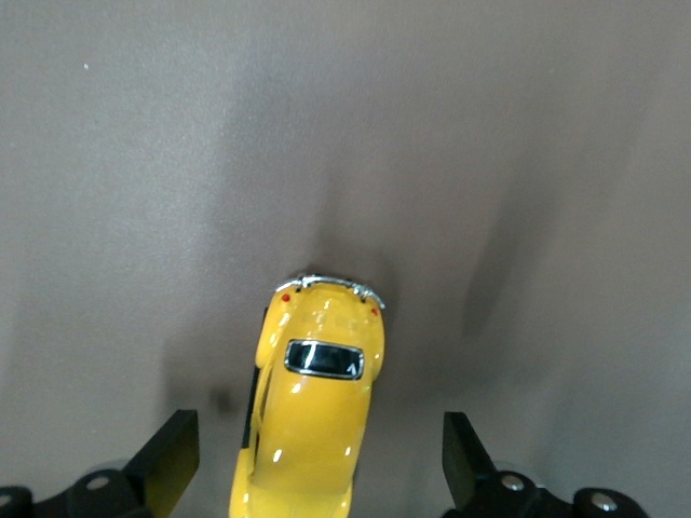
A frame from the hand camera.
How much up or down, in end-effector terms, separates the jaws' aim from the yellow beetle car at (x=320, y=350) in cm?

3.5 cm up

